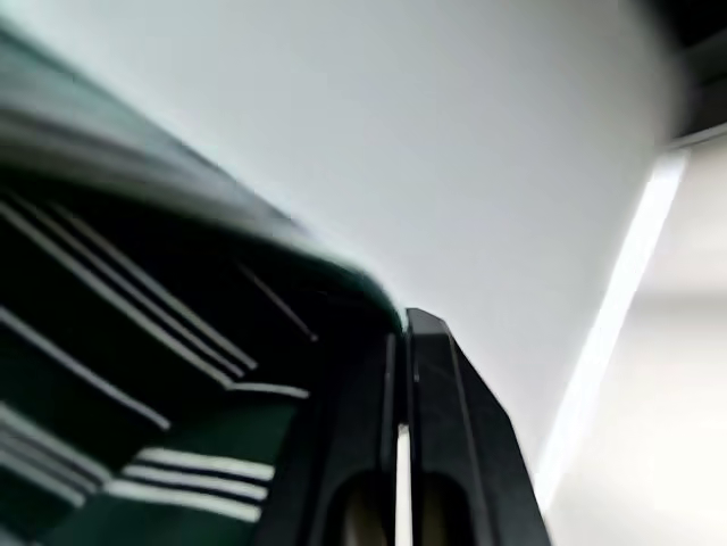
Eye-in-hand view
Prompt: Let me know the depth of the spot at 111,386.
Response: Maybe 0.147 m.

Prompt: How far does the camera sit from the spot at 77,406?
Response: 0.147 m.

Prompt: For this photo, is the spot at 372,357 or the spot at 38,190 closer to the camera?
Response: Going with the spot at 372,357.

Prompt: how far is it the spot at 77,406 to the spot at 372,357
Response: I get 0.153 m.

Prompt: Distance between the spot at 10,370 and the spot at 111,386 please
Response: Around 0.040 m.

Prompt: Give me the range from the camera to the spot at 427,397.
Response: Close to 0.064 m.

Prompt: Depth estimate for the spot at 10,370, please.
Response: Around 0.140 m.

